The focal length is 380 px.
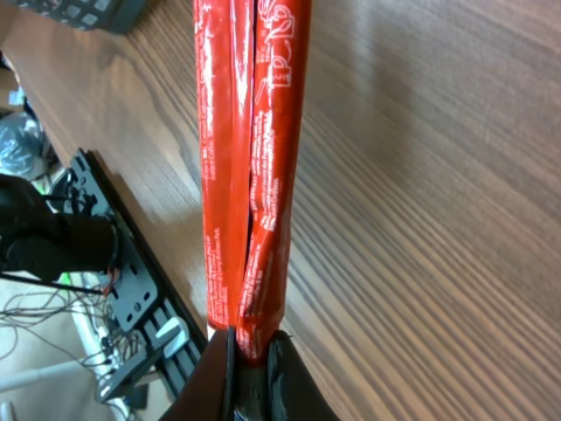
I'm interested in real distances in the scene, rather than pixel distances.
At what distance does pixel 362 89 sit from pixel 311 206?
10.4 cm

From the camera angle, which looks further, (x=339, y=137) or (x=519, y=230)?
(x=339, y=137)

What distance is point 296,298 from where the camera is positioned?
324 millimetres

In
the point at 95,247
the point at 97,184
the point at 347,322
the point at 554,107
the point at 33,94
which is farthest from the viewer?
the point at 33,94

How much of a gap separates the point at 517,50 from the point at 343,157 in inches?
5.32

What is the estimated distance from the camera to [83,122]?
0.511 metres

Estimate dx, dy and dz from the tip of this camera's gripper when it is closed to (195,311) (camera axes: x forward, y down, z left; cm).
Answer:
(28.3, 6.8, 7.9)

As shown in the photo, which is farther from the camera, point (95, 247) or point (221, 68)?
point (95, 247)

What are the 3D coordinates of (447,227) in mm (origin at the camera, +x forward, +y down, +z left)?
(272, 12, -116)

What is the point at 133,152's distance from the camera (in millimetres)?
450

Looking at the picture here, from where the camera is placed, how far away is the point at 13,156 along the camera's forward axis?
73.42 inches

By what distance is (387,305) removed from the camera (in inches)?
11.28

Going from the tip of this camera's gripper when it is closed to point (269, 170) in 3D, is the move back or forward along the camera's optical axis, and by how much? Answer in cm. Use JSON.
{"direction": "back", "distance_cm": 1.7}

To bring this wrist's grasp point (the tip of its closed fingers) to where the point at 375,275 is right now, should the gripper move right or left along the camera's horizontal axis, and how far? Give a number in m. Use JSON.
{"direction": "right", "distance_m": 0.079}

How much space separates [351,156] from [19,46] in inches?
26.26

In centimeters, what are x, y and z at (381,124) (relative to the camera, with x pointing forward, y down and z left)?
(30.3, -6.7, -7.9)

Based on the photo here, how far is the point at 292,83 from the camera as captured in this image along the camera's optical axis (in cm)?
7.4

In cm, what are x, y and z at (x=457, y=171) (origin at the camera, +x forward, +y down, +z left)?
(27.3, -2.7, -12.3)

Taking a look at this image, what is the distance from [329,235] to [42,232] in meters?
0.238

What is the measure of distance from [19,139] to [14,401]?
1408mm

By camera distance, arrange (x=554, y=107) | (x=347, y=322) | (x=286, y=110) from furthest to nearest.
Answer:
1. (x=347, y=322)
2. (x=554, y=107)
3. (x=286, y=110)

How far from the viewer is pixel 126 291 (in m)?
0.388

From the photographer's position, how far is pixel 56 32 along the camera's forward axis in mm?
575

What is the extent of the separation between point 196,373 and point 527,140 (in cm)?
26.6

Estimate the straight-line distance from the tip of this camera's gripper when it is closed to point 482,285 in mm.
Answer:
216

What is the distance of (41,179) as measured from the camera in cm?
199.3
